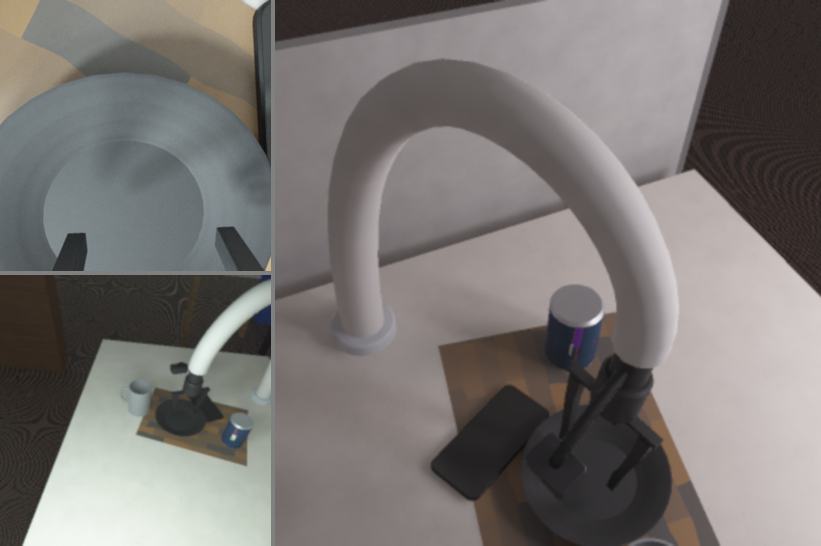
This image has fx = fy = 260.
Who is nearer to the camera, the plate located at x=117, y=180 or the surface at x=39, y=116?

The surface at x=39, y=116.

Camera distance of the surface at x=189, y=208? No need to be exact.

172 millimetres.

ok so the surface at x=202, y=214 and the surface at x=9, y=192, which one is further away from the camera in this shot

The surface at x=202, y=214.

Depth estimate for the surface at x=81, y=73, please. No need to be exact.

152 millimetres.

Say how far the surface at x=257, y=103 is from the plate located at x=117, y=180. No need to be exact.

101 millimetres.

